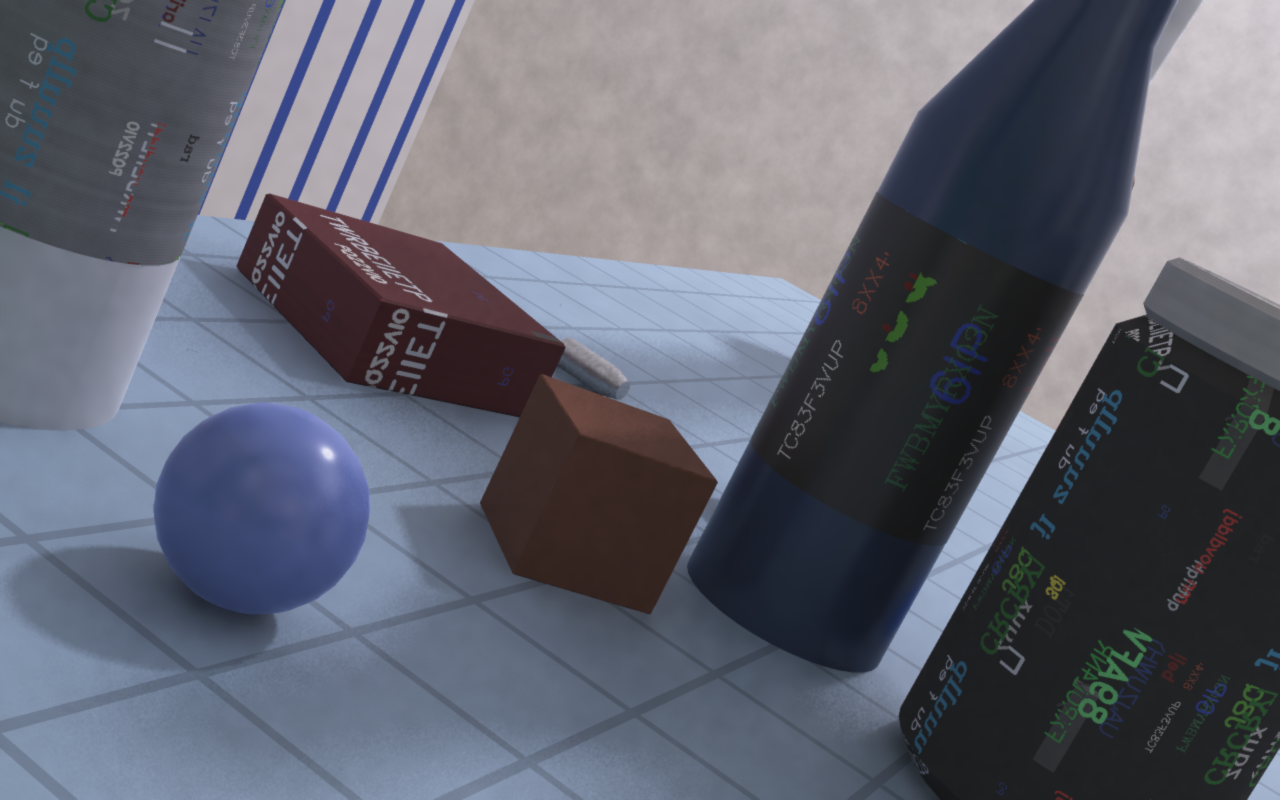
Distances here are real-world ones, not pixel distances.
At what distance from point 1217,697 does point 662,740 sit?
12.0cm

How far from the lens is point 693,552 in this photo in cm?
44.7

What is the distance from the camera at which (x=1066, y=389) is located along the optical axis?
2.630 meters

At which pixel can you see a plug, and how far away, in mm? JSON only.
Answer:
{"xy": [593, 370], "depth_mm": 573}

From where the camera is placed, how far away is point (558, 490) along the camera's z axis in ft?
1.245

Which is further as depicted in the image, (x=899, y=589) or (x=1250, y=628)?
(x=899, y=589)

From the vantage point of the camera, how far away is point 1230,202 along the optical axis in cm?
250.9

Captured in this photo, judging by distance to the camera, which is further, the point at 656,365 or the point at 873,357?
the point at 656,365

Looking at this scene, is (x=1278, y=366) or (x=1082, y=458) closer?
(x=1278, y=366)

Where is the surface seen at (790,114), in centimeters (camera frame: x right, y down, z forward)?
(26.7, -50.6, 284.7)

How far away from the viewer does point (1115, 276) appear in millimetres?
2592

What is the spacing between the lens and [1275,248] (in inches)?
97.63

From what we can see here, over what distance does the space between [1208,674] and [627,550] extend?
5.32 inches

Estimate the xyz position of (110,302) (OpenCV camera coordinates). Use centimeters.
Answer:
(-11.1, -2.0, 33.8)

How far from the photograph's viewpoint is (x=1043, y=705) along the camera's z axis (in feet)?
1.163

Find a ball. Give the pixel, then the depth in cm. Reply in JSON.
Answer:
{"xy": [261, 508], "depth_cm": 28.5}

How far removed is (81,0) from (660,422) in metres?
0.177

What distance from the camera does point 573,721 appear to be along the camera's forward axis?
1.074ft

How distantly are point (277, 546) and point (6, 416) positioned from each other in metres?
0.087
